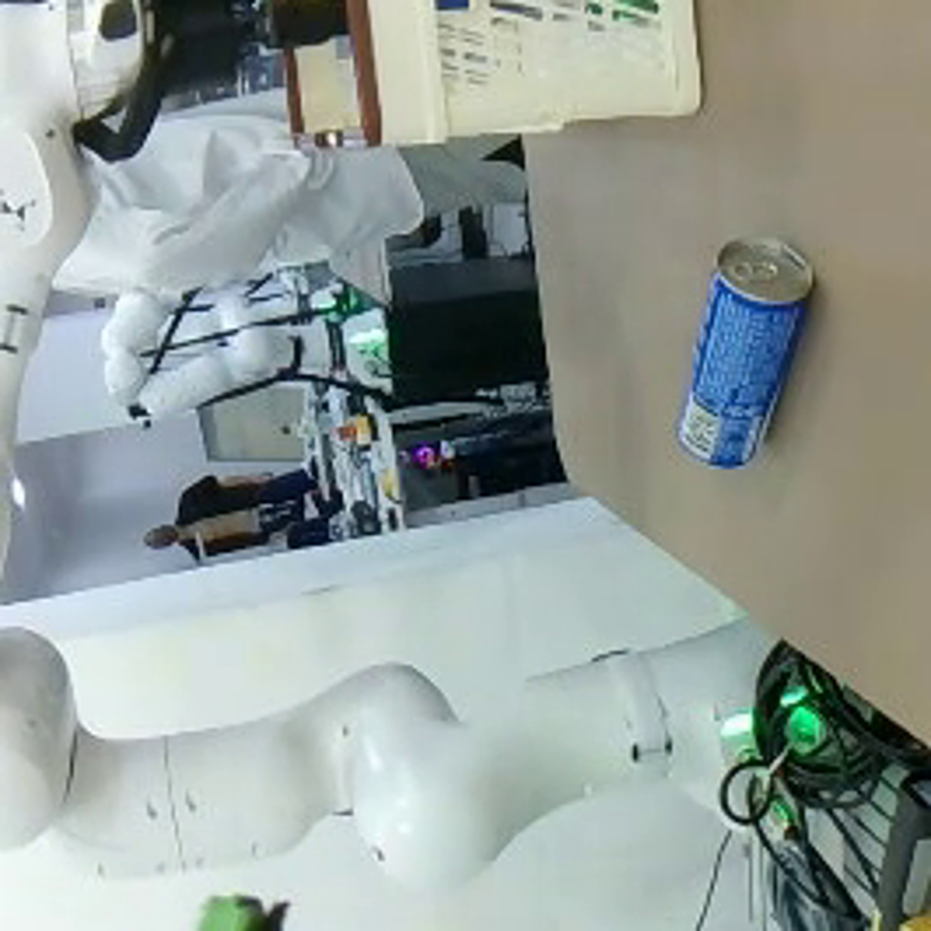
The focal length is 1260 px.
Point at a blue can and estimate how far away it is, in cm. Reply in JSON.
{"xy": [747, 355], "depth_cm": 65.9}
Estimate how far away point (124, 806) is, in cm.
90.1
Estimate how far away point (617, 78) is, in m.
0.705
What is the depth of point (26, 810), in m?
0.822
